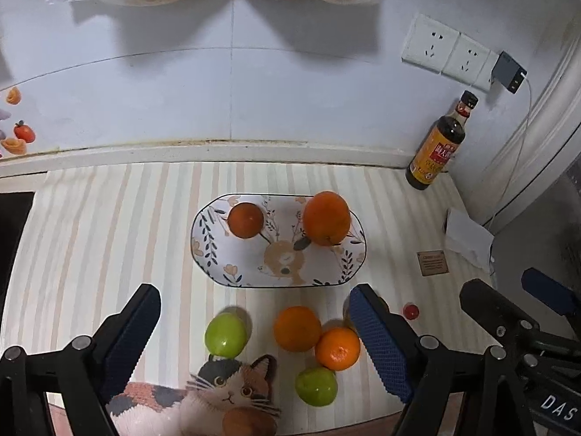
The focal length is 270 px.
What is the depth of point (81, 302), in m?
0.352
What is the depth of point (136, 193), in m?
0.465
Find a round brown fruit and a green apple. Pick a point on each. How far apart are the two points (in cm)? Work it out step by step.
Round brown fruit: pixel (245, 219), depth ≈ 38.7 cm
Green apple: pixel (225, 335), depth ≈ 31.1 cm
Offset in the image plane ≈ 14.4 cm
Depth offset = 38.7 − 31.1 = 7.6 cm
Straight-line distance = √(offset in the image plane² + depth offset²) = √(14.4² + 7.6²) = 16.3 cm
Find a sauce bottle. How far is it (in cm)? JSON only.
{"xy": [446, 135], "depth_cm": 39.2}
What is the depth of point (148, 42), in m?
0.305
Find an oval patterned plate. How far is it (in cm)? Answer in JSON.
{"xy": [264, 261], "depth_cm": 40.7}
